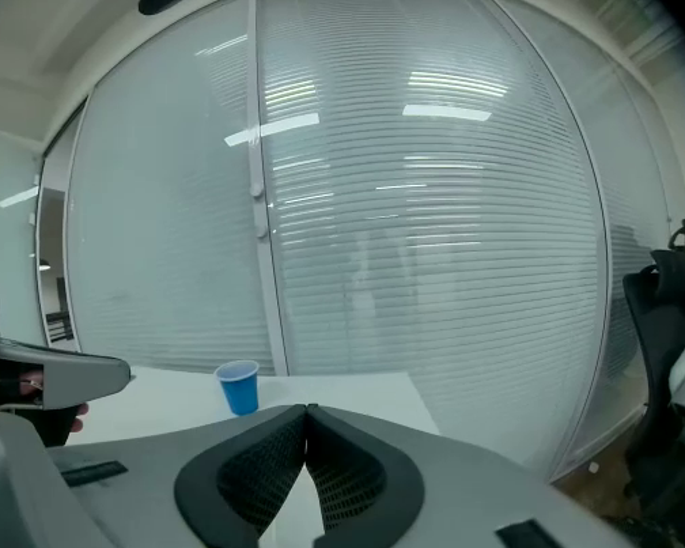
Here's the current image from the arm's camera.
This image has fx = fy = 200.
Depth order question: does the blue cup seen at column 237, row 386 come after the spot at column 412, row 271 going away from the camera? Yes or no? No.
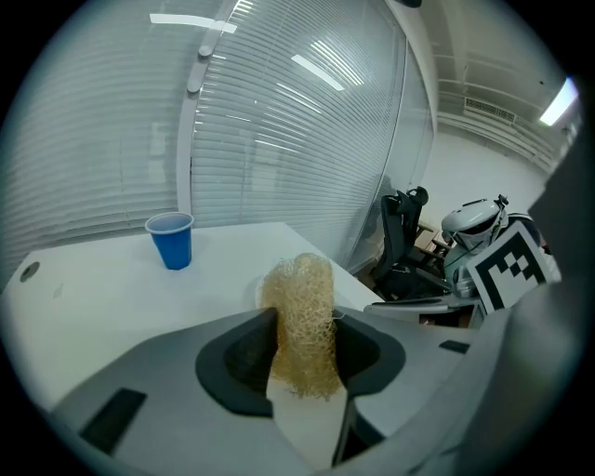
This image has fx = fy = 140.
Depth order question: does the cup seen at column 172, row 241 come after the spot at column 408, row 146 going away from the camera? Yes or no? No.
